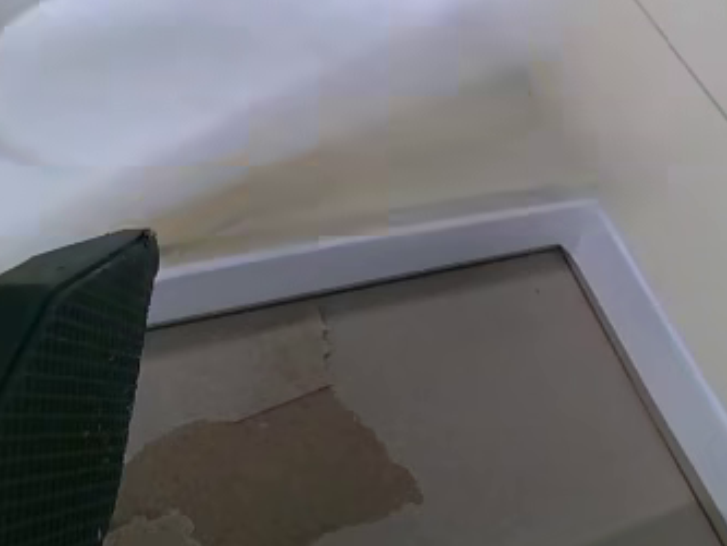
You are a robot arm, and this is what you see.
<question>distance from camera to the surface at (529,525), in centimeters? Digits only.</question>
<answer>19.6</answer>
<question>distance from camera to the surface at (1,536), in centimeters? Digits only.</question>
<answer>6.4</answer>
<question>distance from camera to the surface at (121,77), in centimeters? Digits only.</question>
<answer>23.1</answer>
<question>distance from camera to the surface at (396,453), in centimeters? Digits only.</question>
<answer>19.7</answer>
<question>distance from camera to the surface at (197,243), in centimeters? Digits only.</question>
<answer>21.1</answer>
